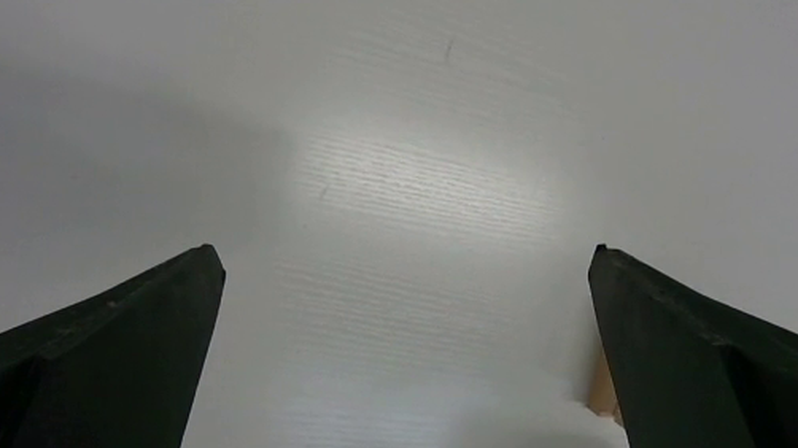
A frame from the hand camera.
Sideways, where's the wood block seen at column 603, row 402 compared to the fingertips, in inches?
Roughly 5.0 in right for the wood block seen at column 603, row 402.
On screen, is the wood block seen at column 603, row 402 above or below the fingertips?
In the picture, the wood block seen at column 603, row 402 is below the fingertips.
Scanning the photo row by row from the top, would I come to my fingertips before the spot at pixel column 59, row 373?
Yes.
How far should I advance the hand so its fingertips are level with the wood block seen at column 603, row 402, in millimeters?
The wood block seen at column 603, row 402: 76 mm.
